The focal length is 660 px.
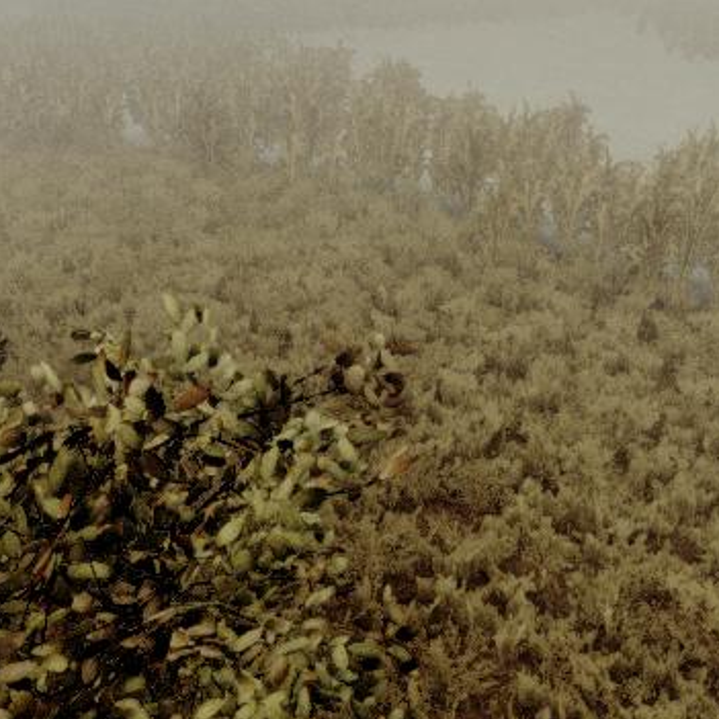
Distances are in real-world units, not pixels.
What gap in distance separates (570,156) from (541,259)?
285 centimetres

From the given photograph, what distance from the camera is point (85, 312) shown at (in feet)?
31.9

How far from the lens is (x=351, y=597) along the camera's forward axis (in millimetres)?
3448

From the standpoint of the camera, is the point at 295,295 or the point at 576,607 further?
the point at 295,295

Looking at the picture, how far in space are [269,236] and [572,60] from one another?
25026 mm

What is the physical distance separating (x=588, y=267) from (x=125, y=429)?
868 centimetres

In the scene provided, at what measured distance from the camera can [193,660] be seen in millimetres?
3196

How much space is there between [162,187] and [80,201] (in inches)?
75.9

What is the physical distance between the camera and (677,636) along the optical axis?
4.92 meters

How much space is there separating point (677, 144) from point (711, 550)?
15.5m

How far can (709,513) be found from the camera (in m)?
6.51

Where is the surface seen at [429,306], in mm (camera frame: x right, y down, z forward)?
(1029, -828, 9735)

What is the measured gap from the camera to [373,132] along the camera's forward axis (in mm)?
14730

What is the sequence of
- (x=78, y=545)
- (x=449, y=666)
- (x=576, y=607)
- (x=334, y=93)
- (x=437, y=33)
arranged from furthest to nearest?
1. (x=437, y=33)
2. (x=334, y=93)
3. (x=576, y=607)
4. (x=449, y=666)
5. (x=78, y=545)

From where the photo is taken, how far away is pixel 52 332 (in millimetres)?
9002

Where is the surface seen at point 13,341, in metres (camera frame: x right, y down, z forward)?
(-4.56, -0.27, 8.57)

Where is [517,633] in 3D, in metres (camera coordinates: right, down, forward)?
(1.19, 2.05, 5.15)

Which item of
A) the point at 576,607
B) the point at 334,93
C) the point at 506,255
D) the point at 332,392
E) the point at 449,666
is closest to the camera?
the point at 332,392

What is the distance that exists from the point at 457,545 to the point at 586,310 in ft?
15.0

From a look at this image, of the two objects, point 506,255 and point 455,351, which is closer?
point 455,351

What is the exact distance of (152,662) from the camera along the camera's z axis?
2.36 metres

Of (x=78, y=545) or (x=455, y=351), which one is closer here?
(x=78, y=545)
